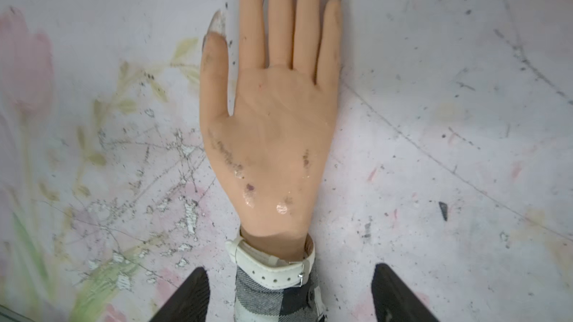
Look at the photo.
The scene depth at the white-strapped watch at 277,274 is 15.1 centimetres.
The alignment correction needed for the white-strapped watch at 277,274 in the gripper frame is 0.7 centimetres left and 4.9 centimetres down.
